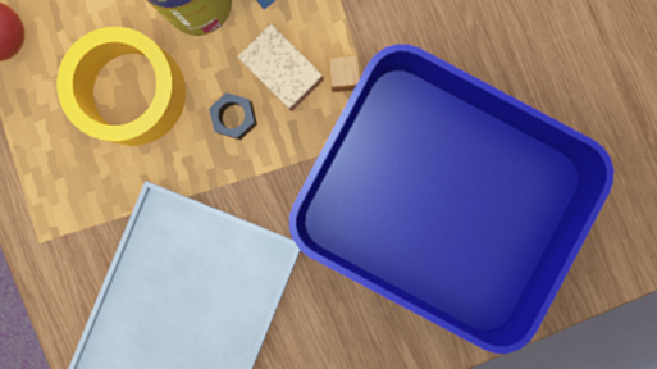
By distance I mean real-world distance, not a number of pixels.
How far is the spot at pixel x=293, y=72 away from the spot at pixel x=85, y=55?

About 7.4 inches

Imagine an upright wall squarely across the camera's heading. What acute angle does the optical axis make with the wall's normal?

About 86°

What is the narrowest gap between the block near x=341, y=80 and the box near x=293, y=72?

About 0.3 inches

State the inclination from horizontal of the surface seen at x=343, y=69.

About 0°

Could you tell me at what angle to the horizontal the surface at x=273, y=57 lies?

About 0°

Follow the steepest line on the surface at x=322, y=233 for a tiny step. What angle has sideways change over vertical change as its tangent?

About 90°

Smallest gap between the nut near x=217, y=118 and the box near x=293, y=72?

About 0.8 inches

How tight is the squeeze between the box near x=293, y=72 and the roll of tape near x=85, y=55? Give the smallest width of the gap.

About 2.3 inches

